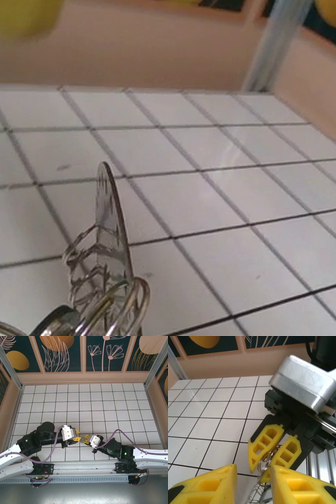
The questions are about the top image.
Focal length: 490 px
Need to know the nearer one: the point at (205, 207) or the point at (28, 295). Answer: The point at (28, 295).
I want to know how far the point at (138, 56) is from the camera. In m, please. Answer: 0.784 m.
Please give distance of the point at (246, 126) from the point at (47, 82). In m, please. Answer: 0.298 m.
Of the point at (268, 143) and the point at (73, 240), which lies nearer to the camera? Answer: The point at (73, 240).
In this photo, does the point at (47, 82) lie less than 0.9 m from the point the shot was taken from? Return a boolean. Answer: True
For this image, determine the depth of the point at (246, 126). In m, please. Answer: 0.740 m.
